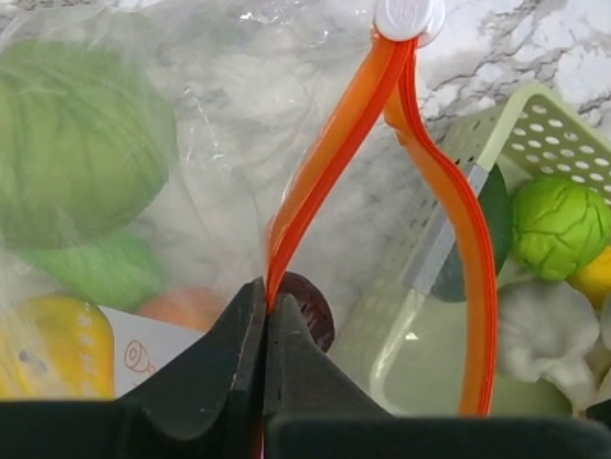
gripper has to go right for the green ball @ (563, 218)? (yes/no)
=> yes
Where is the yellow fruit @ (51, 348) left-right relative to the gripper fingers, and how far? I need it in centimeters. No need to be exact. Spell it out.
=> left twelve centimetres
